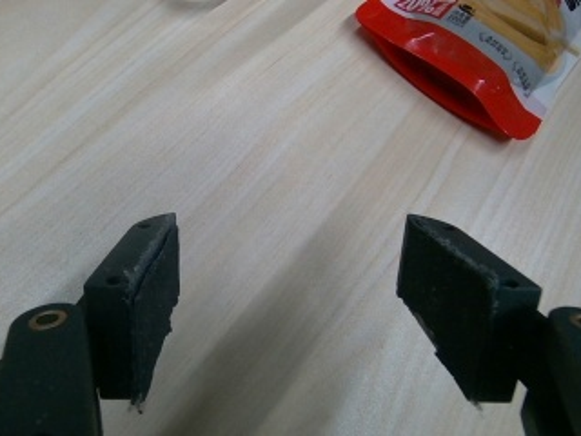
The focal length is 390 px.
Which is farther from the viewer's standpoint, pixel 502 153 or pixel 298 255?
pixel 502 153

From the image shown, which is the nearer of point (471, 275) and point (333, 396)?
point (471, 275)

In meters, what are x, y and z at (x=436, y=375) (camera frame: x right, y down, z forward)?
(0.047, 0.051, 0.132)

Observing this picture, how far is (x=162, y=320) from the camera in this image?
0.080 meters

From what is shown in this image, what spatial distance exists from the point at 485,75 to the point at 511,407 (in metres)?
0.125

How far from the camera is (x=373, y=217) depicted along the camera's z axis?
0.150 metres

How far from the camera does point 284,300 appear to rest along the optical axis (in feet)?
0.426

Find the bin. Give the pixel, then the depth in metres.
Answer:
(471, 55), 0.169 metres

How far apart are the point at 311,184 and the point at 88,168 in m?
0.080

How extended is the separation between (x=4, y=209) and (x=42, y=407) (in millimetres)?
100

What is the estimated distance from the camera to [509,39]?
0.175 metres

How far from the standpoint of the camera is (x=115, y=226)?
125mm

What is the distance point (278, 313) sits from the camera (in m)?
0.128

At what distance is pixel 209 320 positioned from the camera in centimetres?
12.2

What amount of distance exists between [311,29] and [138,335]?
0.522ft

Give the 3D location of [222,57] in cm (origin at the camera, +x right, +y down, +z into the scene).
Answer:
(-2.9, -6.7, 16.2)

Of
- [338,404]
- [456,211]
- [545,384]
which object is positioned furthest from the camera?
[456,211]

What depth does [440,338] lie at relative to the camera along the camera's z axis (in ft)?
0.282
